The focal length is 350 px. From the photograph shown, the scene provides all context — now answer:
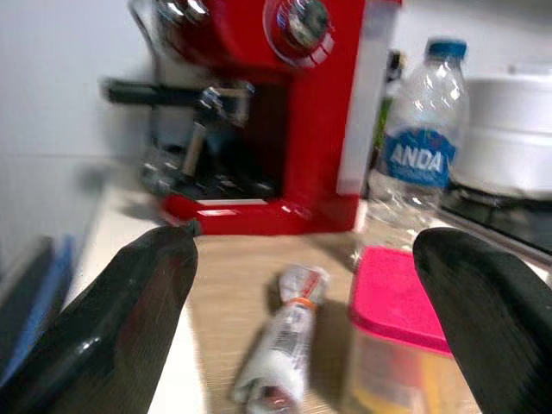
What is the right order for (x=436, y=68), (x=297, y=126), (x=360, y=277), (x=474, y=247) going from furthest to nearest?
(x=297, y=126) > (x=436, y=68) > (x=360, y=277) > (x=474, y=247)

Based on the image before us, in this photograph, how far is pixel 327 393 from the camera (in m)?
0.181

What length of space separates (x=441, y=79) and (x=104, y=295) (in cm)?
28.0

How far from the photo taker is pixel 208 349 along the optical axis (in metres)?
0.204

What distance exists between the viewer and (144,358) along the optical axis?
6.7cm

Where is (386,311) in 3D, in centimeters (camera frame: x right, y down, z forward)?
(5.3, 5.1, 16.5)

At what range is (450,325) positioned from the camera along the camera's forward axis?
0.273 feet

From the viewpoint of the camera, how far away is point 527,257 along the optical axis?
15.70 inches

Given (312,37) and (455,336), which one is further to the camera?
(312,37)

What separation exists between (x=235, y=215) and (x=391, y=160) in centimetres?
16.3

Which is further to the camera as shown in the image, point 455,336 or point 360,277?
point 360,277

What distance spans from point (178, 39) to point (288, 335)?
10.61 inches

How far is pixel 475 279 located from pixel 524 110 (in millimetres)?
500

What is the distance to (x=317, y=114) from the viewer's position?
1.148 ft

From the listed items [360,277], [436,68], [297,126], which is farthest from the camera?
[297,126]

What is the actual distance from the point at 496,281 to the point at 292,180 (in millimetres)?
315

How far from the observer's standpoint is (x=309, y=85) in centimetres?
33.6

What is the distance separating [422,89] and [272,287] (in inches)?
7.64

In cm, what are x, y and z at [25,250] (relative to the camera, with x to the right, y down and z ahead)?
(-35.0, 6.2, 48.2)

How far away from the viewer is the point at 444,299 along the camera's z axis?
0.281 feet

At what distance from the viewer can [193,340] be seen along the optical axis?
0.689 feet

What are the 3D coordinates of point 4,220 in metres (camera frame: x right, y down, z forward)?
(-0.367, 0.020, 0.466)

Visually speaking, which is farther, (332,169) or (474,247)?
(332,169)
